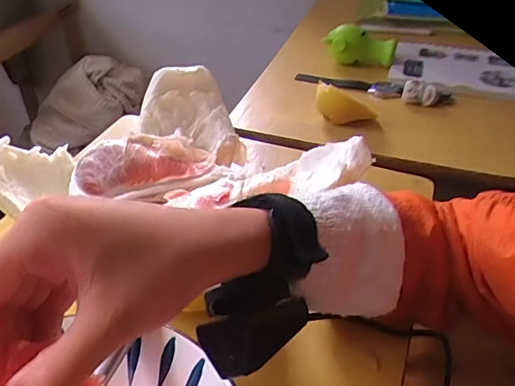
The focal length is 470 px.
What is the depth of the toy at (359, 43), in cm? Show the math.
Endpoints: (324, 37), (393, 58)
Actual size ≈ 10.9 cm
Apparent size = √((393 − 324)² + (58 − 37)²) = 72 px
Distance from the camera = focal length × actual size ÷ apparent size = 470 × 10.9 ÷ 72 = 71.2 cm
